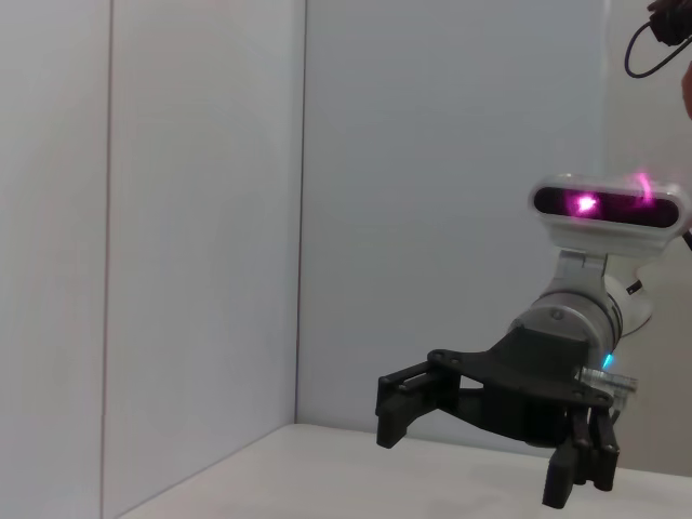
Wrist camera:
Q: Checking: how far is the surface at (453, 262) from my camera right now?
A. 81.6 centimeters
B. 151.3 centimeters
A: A
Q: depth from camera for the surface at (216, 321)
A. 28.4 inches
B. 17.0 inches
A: A
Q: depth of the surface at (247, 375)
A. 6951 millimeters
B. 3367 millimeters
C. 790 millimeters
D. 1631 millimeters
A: C
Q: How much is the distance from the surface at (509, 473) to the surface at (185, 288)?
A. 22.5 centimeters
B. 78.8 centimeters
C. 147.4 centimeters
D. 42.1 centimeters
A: D
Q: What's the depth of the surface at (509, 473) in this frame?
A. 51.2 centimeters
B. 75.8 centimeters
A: B
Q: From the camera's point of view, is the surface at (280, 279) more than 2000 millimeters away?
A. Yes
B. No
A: B
